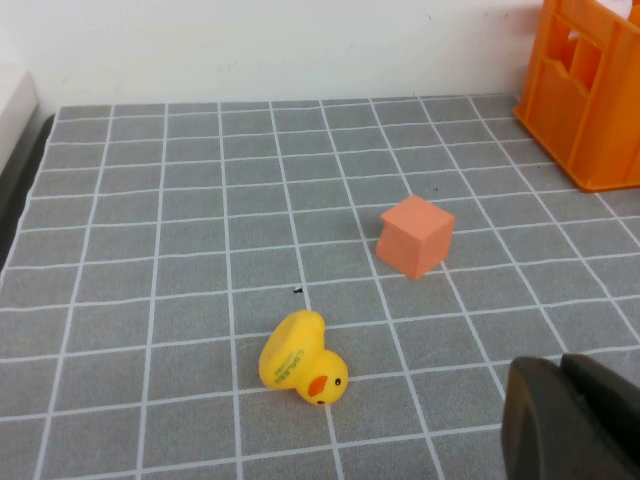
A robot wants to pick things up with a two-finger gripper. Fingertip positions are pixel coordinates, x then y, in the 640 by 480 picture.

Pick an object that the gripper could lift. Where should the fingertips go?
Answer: [[364, 257], [460, 239]]

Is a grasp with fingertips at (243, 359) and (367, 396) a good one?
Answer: Yes

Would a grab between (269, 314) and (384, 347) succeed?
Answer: No

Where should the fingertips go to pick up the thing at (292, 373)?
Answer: [[230, 365], [379, 378]]

